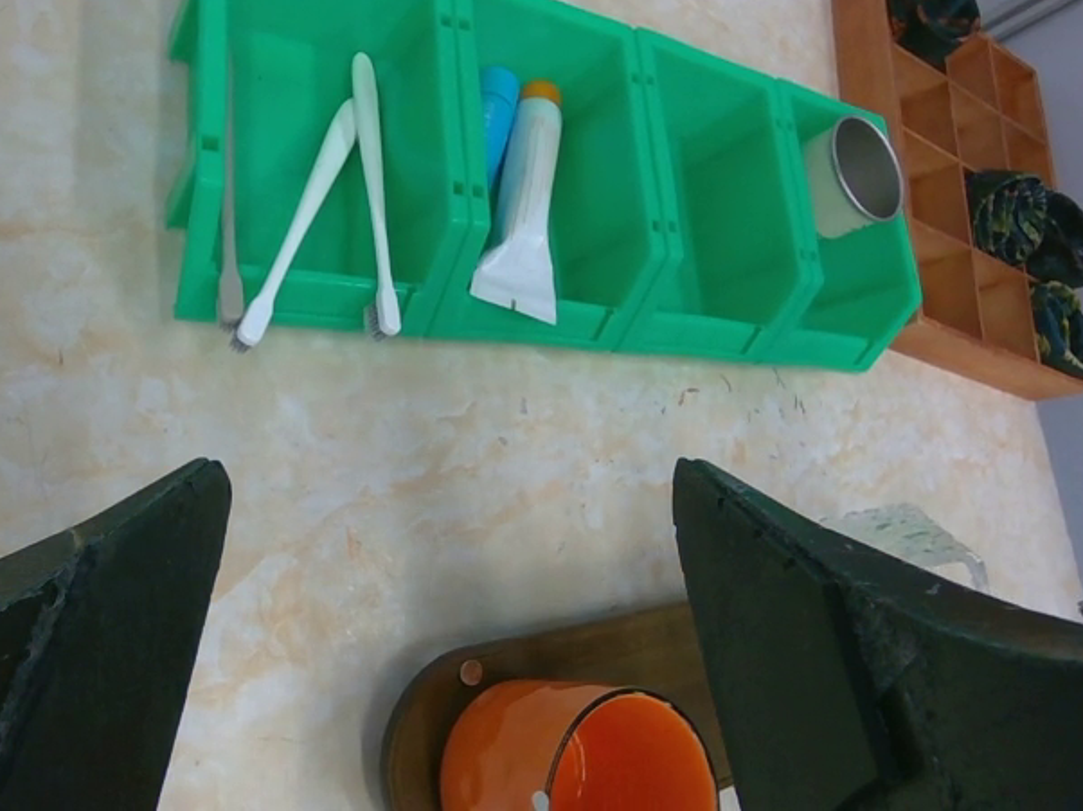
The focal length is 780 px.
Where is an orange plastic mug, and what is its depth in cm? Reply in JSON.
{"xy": [515, 770], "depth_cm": 29.0}
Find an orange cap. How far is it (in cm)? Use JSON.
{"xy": [537, 90], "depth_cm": 46.0}
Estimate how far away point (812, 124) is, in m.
0.525
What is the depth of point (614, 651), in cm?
40.6
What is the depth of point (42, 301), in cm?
33.3
